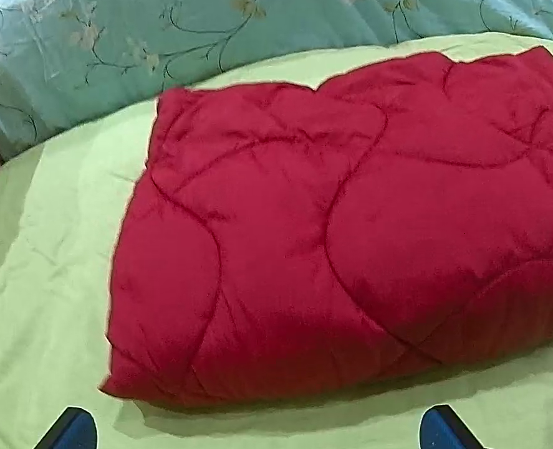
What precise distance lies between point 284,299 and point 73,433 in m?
0.122

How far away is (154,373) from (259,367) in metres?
0.059

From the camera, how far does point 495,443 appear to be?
0.171 m

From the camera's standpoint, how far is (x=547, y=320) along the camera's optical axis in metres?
0.179

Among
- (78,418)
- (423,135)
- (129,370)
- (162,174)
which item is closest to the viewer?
(78,418)

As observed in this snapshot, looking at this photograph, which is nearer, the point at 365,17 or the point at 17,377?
the point at 17,377

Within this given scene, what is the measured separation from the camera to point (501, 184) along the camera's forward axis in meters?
0.202

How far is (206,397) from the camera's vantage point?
0.200 metres

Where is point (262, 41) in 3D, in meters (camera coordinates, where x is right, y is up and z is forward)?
(-0.020, 0.298, 0.571)

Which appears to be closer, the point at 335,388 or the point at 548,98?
the point at 335,388

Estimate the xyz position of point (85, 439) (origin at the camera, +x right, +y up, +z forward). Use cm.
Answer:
(-5.4, -5.9, 8.6)

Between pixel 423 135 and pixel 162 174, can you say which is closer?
pixel 423 135

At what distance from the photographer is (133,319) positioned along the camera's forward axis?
20.5cm

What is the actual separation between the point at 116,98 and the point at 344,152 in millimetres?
503

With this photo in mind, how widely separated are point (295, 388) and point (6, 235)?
472mm

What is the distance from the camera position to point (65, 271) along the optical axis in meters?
0.361

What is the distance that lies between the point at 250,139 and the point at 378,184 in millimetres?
110

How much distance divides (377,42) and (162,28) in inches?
13.66

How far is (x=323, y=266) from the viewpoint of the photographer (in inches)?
7.59

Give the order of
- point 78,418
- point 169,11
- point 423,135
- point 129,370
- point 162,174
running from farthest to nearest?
point 169,11, point 162,174, point 423,135, point 129,370, point 78,418

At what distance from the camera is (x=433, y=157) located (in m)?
0.227

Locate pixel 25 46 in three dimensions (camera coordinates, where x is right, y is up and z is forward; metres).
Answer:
(-0.414, 0.332, 0.506)

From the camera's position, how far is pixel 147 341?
19.5 centimetres
